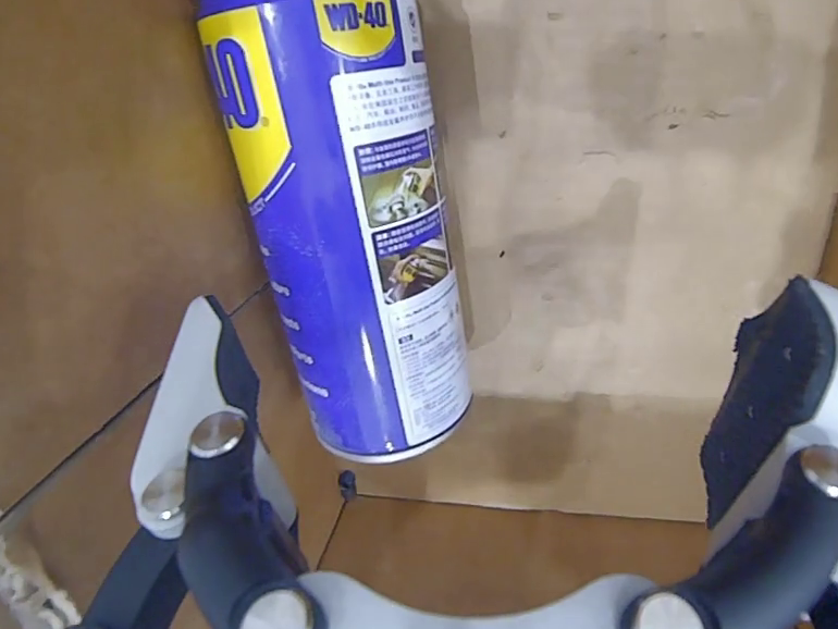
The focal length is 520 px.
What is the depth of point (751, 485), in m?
0.078
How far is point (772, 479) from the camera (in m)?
0.073
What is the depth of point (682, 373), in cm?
23.0
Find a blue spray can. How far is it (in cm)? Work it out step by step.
Position in the image: (337, 186)
Endpoints: (235, 165), (433, 113)
Apparent span = sqrt((433 - 235)^2 + (165 - 113)^2) = 205 px
True span ≈ 5.8 cm
Depth = focal length * true span / apparent span = 520 * 5.8 / 205 = 14.7 cm
